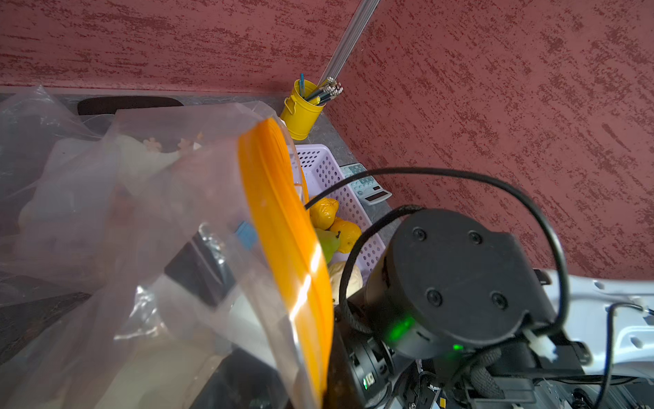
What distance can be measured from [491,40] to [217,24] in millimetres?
600

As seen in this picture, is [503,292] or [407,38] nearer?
[503,292]

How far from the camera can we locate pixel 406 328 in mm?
108

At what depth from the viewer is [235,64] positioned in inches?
22.67

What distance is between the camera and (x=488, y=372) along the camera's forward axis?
0.151 metres

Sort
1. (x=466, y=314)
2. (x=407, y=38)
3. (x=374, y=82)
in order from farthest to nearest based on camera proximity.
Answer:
(x=374, y=82) → (x=407, y=38) → (x=466, y=314)

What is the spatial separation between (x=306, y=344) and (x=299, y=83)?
0.628 meters

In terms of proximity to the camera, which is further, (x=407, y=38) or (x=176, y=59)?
(x=407, y=38)

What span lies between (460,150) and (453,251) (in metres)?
0.615

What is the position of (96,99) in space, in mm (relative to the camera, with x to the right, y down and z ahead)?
(-392, -167, 390)

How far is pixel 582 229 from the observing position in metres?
0.516

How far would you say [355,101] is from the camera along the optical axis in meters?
0.795

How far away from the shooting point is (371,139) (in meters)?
0.793

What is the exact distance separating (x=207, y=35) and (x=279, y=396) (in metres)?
0.605

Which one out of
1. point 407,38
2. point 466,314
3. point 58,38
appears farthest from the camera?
point 407,38

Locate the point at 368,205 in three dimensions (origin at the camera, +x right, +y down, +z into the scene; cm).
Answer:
(12.0, 0.2, 67.7)

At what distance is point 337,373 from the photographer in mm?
69

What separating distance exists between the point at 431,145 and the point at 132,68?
2.373 ft

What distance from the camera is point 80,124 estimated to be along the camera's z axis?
1.246ft

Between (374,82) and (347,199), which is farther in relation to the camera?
(374,82)

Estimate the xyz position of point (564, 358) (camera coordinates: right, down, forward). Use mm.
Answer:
(149, 90, 149)

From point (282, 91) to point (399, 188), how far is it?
1.585 feet

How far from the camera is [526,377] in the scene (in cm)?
14.8
